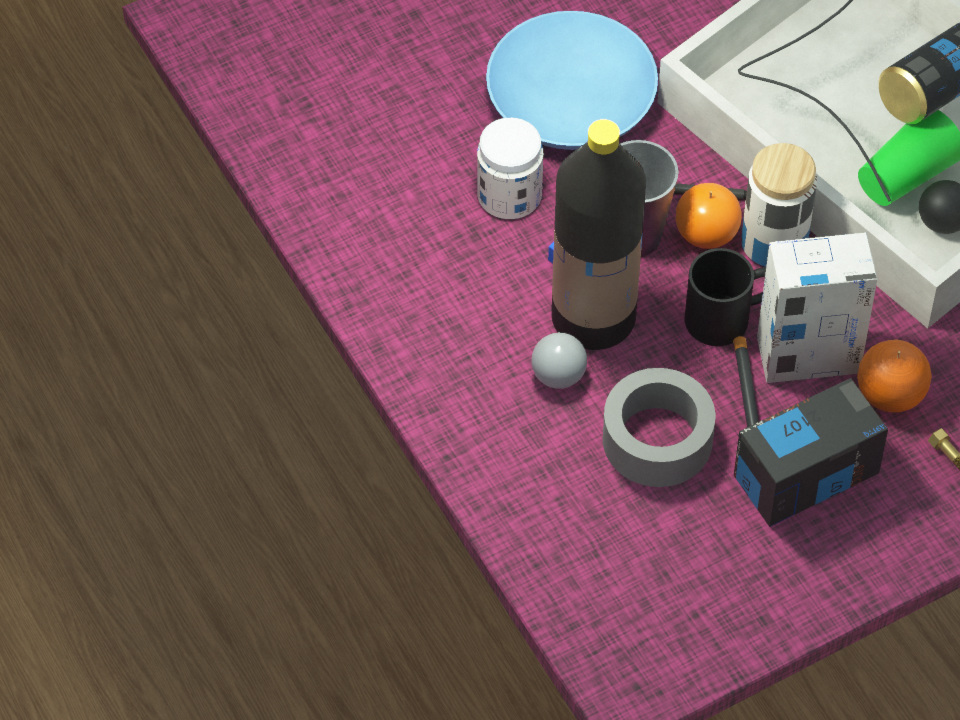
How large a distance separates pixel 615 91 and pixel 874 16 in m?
0.308

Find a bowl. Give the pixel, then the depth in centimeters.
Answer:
[572, 76], 345.6 centimeters

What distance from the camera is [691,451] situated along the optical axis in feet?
10.304

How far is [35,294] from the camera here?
14.367 ft

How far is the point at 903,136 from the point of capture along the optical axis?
3336mm

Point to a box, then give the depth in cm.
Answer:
(810, 452), 309.7 cm

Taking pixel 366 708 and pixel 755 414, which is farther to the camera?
pixel 366 708

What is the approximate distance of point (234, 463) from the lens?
4.229 m

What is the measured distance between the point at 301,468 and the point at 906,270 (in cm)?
121.4

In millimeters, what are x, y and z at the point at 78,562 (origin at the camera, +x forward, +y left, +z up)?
(4145, 525, -265)

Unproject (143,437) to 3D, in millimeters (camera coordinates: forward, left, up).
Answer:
(4251, 451, -104)

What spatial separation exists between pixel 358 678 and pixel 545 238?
3.009 ft

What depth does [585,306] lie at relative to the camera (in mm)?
3201

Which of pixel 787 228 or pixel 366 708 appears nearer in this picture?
pixel 787 228

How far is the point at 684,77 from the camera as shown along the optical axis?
336.5cm

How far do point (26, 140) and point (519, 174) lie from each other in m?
1.420

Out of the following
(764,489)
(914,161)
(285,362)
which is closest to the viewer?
(764,489)

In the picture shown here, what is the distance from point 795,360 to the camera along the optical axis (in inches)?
126.46

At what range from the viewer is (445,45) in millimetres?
3485
